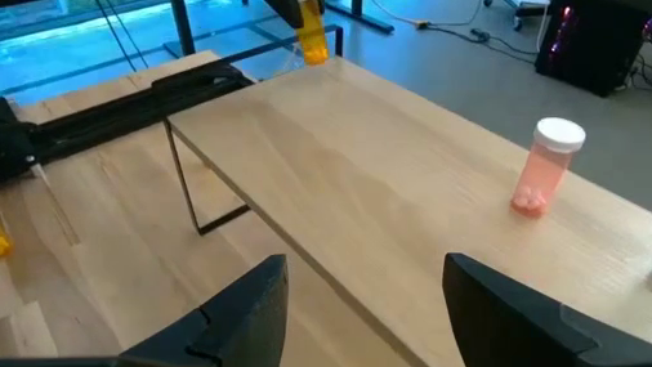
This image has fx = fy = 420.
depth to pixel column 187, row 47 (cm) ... 255.0
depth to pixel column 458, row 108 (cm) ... 223.8
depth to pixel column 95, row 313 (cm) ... 38.3
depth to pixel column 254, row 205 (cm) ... 28.5
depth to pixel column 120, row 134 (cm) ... 60.1
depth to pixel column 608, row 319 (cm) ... 21.3
